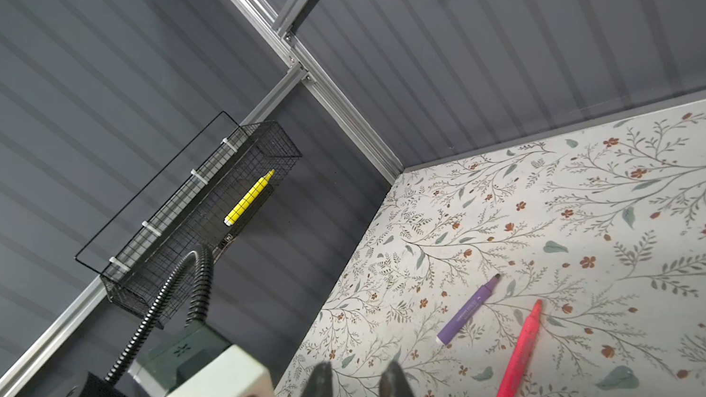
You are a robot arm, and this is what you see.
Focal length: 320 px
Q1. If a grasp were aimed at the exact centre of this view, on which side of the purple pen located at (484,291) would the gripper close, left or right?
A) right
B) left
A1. B

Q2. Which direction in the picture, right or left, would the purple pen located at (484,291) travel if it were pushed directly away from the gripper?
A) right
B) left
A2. A

